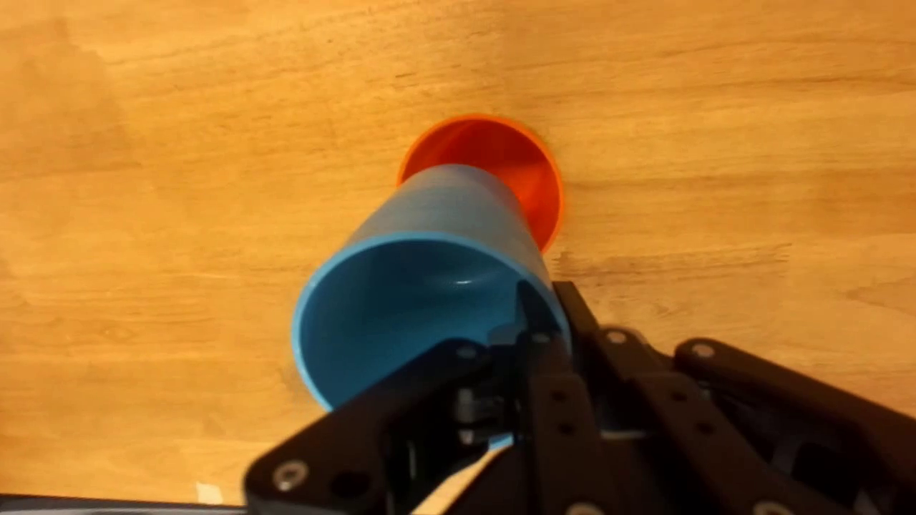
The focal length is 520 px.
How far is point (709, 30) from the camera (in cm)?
27.0
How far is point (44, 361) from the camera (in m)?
0.453
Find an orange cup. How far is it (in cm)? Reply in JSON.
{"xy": [484, 141], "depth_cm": 30.6}
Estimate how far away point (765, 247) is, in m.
0.304
